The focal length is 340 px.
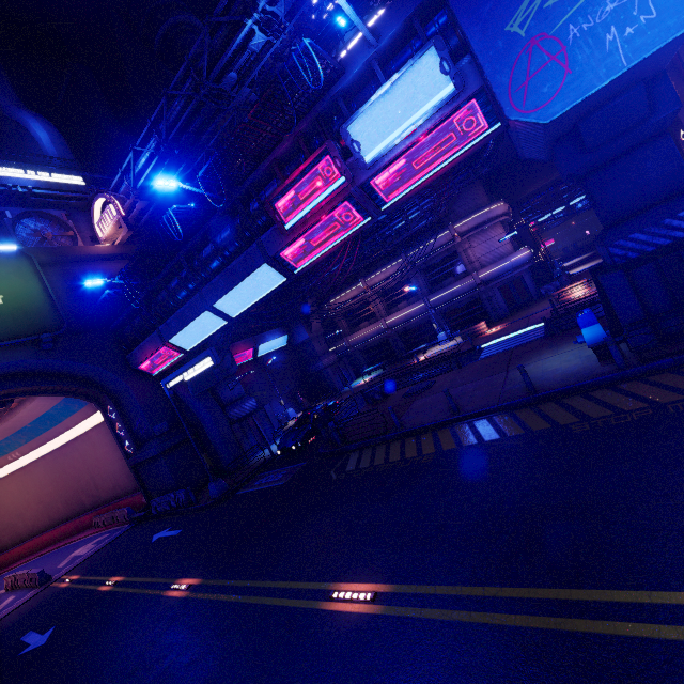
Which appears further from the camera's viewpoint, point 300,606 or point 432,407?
point 432,407

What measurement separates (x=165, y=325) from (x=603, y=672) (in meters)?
21.6

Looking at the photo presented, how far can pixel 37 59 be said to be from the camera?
43500 mm

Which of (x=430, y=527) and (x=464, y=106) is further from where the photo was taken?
(x=464, y=106)

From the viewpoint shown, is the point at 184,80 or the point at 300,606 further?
the point at 184,80

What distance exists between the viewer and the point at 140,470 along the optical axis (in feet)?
80.1

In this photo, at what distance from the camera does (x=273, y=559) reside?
401 inches

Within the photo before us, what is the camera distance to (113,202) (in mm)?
24844

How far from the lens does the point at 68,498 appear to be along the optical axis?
30.9 meters

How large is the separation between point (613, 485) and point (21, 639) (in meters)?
21.4

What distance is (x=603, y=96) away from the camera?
9289 millimetres

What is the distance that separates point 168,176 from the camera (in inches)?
1027

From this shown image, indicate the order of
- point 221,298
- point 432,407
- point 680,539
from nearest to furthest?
point 680,539, point 432,407, point 221,298

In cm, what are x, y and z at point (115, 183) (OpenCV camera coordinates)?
(-1738, -1220, 2630)

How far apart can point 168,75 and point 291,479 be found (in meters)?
47.2

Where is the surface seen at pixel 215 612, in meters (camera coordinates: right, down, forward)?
(-3.34, 7.14, 9.02)

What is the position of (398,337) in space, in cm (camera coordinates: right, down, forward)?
(580, -50, 3534)

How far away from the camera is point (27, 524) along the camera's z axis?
3203 centimetres

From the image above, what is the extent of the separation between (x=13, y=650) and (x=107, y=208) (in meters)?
25.4

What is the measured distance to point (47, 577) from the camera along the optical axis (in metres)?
19.9

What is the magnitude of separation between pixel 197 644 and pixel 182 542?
844 centimetres

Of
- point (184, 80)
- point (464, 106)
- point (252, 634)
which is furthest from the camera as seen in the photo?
point (184, 80)

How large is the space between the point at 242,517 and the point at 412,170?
15.4 m
